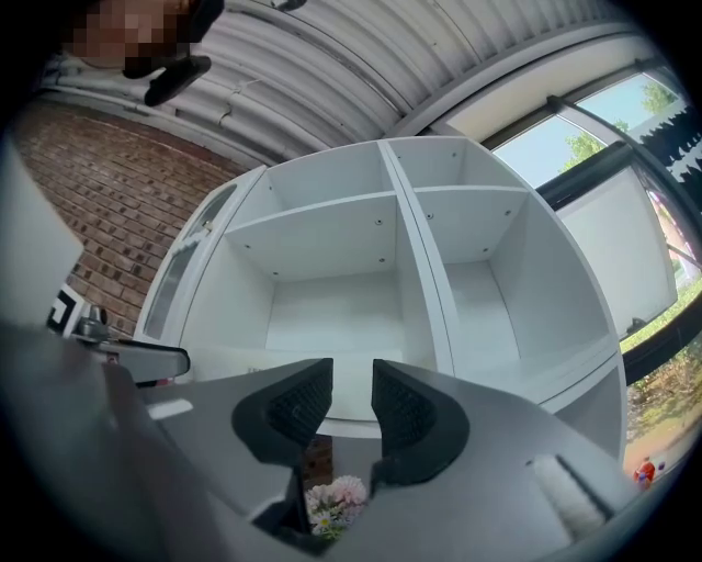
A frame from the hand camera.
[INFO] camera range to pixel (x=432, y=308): 157 mm.
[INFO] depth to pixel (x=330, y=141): 1149 mm.
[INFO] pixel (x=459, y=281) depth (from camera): 407 mm.
